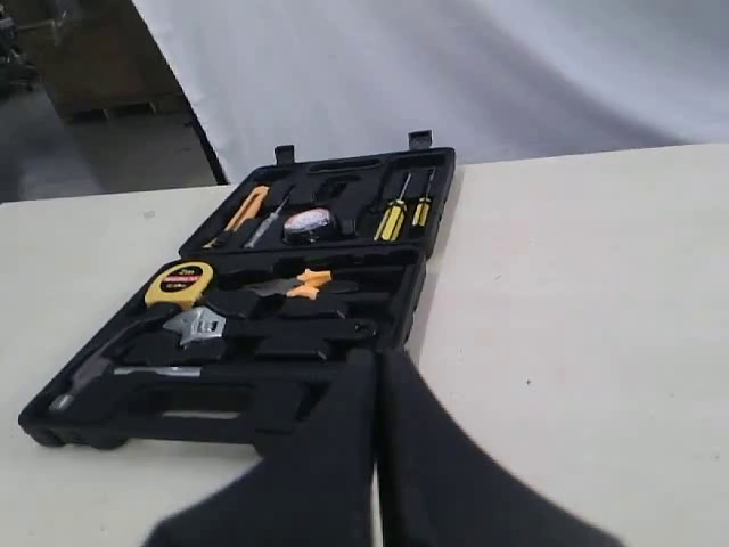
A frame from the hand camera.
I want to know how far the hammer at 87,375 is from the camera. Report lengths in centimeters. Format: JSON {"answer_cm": 43.0}
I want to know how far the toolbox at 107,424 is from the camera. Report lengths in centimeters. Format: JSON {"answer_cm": 37.9}
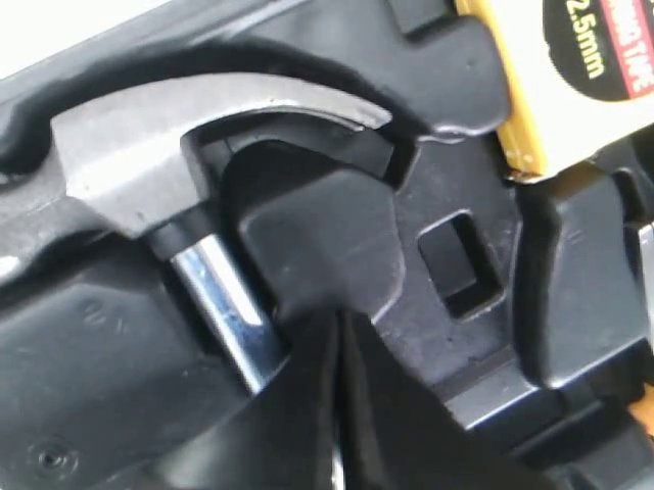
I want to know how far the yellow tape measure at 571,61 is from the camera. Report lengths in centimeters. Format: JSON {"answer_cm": 11.6}
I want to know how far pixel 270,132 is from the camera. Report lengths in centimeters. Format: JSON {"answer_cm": 13.2}
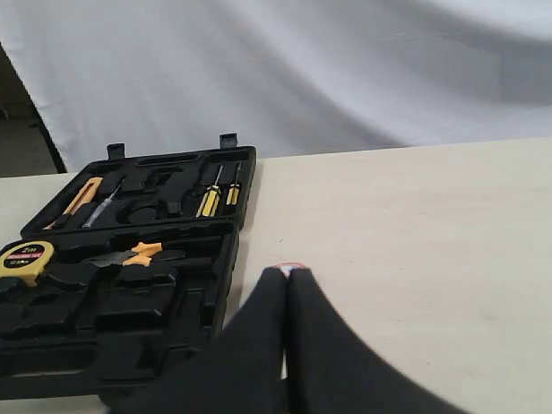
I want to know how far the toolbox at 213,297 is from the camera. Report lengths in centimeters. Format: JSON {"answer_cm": 40.0}
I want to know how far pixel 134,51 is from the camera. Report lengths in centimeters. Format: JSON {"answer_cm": 96.4}
